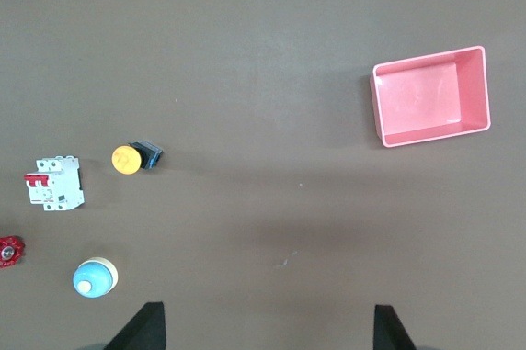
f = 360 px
How far the fingers are from the yellow button (cm)?

The gap between the jaw tips and the yellow button is about 39.7cm.

